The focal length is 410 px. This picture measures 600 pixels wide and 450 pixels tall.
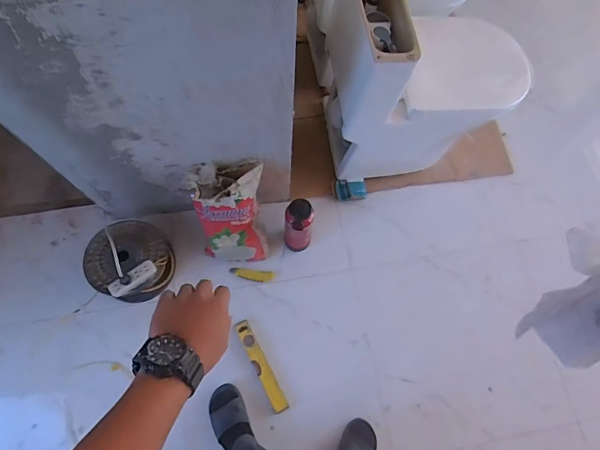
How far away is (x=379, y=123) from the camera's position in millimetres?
1222

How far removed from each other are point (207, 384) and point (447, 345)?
0.83 metres

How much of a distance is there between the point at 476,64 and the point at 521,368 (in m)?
1.05

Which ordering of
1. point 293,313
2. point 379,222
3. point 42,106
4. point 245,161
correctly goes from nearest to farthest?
1. point 42,106
2. point 245,161
3. point 293,313
4. point 379,222

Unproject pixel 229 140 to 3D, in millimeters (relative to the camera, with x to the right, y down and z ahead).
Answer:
(-197, -234, 1134)

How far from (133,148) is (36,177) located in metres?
0.68

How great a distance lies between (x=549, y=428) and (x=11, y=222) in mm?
2039

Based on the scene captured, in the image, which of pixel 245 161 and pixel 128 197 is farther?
pixel 128 197

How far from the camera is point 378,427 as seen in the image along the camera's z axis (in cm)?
130.0

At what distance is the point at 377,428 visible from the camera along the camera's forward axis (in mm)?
1298

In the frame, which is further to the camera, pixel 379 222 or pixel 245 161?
pixel 379 222

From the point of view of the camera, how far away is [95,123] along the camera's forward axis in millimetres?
977

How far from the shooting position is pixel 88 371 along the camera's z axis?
4.226ft

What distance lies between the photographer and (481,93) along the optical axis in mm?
1387

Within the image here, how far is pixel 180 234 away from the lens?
1.45m

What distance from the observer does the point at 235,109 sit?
1014 millimetres

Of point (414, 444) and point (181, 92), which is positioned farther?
point (414, 444)

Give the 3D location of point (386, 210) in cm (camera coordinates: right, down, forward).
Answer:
(32.9, -5.6, 155.1)

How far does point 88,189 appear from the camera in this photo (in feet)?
4.00

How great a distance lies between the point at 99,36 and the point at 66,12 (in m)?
0.06

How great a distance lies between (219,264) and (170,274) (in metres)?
0.17

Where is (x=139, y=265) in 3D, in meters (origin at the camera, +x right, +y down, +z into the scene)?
(-0.501, 0.125, 1.272)

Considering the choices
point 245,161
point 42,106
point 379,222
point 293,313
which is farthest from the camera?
point 379,222
